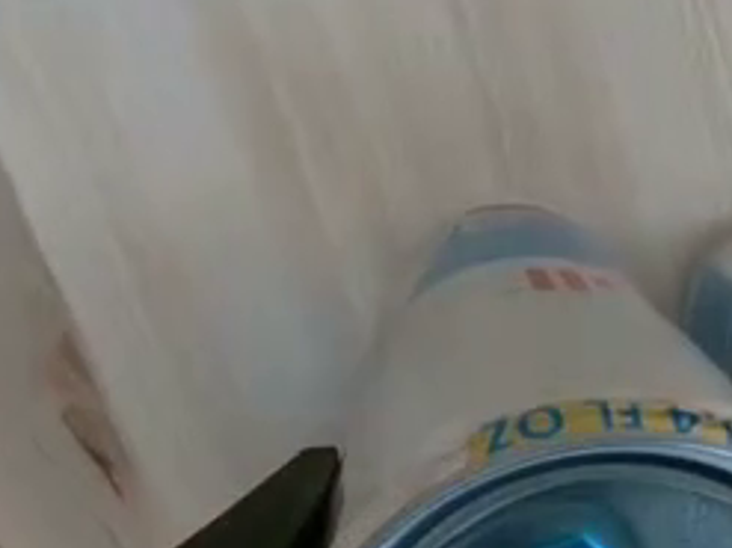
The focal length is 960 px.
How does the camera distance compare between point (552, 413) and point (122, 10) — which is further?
point (122, 10)

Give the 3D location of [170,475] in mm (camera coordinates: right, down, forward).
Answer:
(-49, 52, 251)

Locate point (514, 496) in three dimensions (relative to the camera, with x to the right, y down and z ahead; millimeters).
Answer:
(12, 17, 74)

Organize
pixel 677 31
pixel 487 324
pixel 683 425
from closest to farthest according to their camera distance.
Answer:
pixel 683 425, pixel 487 324, pixel 677 31

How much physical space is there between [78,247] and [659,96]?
14.5 centimetres

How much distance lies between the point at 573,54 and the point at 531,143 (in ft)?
0.077

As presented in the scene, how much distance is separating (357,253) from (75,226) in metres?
0.066

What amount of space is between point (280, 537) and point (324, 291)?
0.164 meters

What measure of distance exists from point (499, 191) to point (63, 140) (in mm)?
103

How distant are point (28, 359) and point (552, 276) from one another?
0.654 feet

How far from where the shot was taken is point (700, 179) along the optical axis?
0.236 m

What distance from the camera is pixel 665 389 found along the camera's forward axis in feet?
0.265

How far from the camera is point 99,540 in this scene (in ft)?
0.991

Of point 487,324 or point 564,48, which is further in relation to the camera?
point 564,48

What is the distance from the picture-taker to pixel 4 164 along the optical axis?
0.237 metres

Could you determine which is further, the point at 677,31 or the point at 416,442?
the point at 677,31

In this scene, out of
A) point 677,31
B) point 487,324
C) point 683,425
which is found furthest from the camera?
point 677,31

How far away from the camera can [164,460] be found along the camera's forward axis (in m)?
0.250

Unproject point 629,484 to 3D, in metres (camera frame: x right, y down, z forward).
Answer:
(0.021, 0.017, 0.075)

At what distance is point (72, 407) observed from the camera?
29.4cm

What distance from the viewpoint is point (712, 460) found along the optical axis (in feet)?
0.235

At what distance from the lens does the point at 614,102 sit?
233 millimetres

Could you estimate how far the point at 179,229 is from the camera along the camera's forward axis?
9.45 inches
